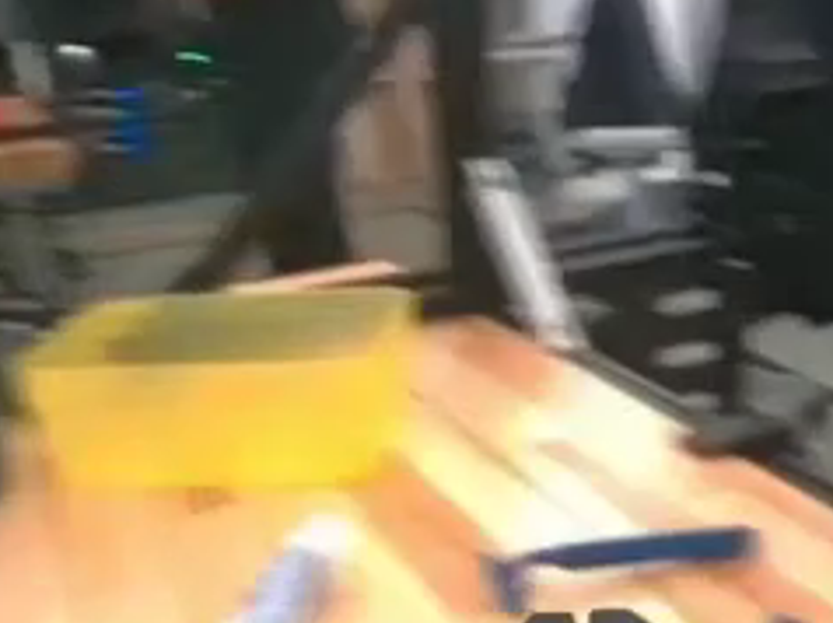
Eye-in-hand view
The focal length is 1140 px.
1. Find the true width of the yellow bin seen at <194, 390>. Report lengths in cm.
19.0 centimetres
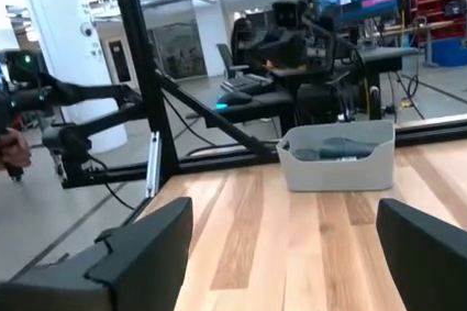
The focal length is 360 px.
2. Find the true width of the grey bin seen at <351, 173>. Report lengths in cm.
18.3 centimetres
